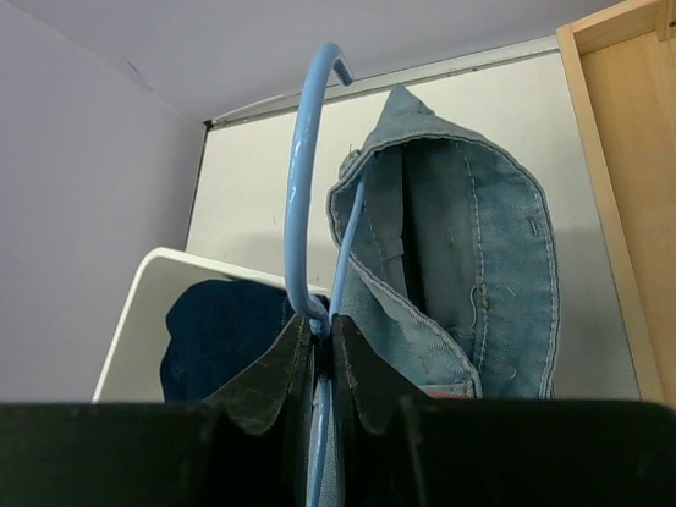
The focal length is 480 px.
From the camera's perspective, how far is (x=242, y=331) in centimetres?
47.1

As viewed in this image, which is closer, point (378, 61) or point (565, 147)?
point (565, 147)

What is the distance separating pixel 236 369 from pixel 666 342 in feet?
1.325

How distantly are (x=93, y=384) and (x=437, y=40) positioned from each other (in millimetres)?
729

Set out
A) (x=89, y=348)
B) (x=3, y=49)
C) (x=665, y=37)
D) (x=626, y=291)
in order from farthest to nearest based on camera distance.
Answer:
(x=89, y=348) > (x=3, y=49) > (x=665, y=37) > (x=626, y=291)

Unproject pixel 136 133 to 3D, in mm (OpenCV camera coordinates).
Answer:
(-354, -210, 832)

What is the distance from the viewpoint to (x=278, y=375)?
0.304 feet

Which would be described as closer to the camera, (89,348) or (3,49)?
(3,49)

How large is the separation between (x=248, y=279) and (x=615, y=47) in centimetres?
48.5

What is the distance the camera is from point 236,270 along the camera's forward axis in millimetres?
535

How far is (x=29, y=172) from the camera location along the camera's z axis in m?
0.676

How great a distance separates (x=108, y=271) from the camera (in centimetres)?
77.8

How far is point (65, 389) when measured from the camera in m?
0.709

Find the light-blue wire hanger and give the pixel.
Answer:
(300, 186)

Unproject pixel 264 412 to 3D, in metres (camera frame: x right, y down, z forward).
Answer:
(-0.011, 0.025, 0.074)

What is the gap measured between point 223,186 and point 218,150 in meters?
0.081

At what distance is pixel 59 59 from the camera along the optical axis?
716 millimetres

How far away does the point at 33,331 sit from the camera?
0.672 m
